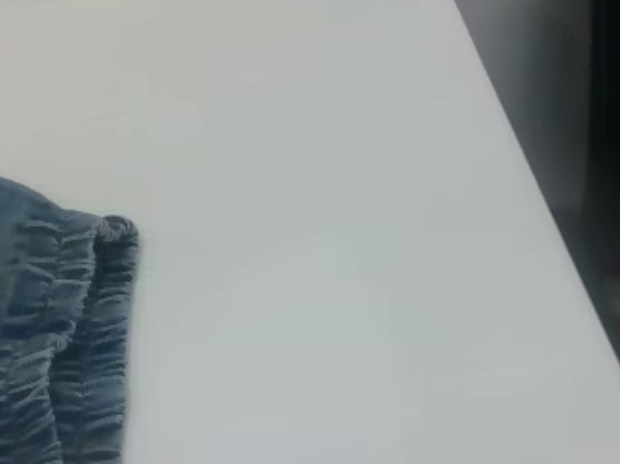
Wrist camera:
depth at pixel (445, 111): 573 millimetres
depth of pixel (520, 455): 446 millimetres
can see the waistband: Yes
